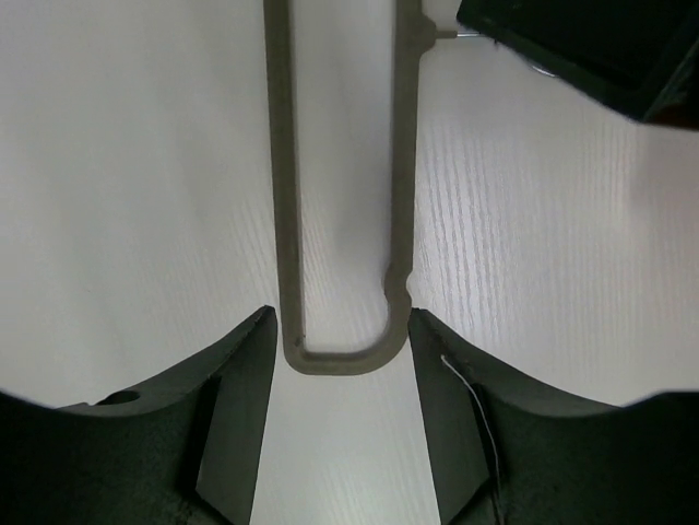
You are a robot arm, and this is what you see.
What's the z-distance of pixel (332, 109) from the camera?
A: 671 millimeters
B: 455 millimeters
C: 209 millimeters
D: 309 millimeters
C
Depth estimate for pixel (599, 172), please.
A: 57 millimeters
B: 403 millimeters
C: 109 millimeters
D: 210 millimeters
D
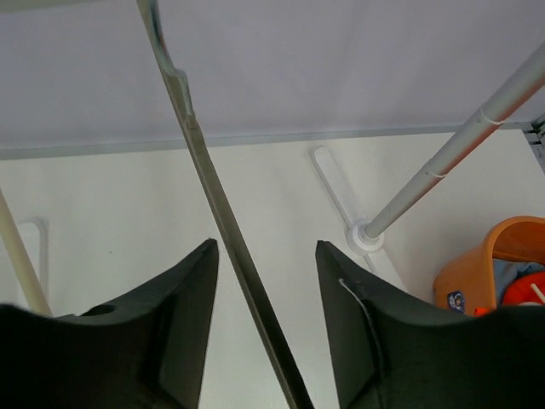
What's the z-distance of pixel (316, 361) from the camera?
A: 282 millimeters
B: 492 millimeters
B
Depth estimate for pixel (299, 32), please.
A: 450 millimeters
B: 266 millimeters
A
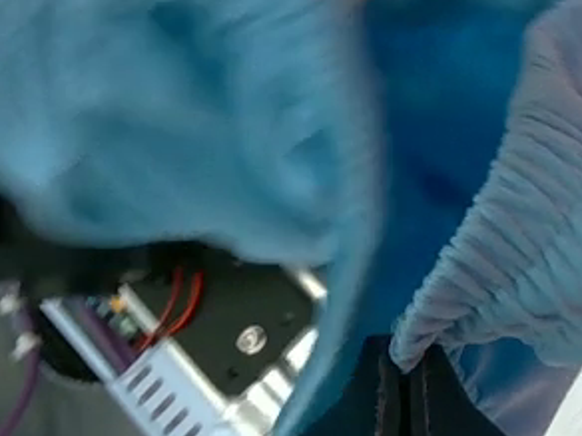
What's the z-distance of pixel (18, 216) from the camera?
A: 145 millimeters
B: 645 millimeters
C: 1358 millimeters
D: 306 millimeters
D
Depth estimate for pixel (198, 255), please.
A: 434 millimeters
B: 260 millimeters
A
